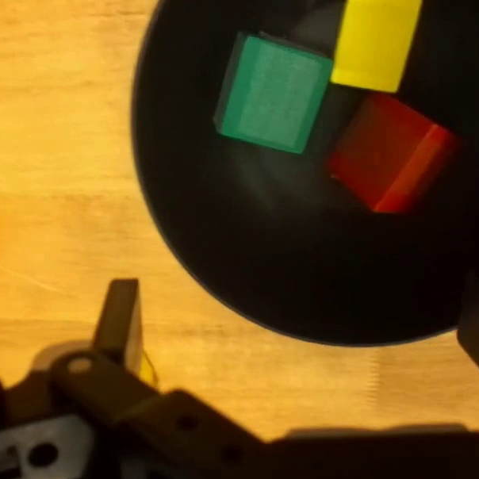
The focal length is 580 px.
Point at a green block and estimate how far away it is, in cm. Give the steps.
Pixel: (275, 99)
Edges: (255, 144), (288, 43)
Apparent size = √((288 - 255)² + (144 - 43)²) = 106 px
Real size ≈ 4.2 cm
Depth = focal length · real size / apparent size = 580 · 4.2 / 106 = 23.0 cm
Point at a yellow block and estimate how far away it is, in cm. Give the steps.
Pixel: (376, 44)
Edges: (338, 34), (410, 48)
Apparent size = √((410 - 338)² + (48 - 34)²) = 73 px
Real size ≈ 2.9 cm
Depth = focal length · real size / apparent size = 580 · 2.9 / 73 = 23.0 cm
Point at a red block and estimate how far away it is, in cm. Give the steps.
Pixel: (387, 155)
Edges: (360, 200), (418, 112)
Apparent size = √((418 - 360)² + (200 - 112)²) = 105 px
Real size ≈ 4.4 cm
Depth = focal length · real size / apparent size = 580 · 4.4 / 105 = 24.3 cm
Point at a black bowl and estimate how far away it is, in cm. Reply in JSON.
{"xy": [348, 293], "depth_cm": 25.3}
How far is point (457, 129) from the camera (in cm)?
24.9
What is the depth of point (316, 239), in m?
0.27
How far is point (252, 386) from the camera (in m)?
0.32
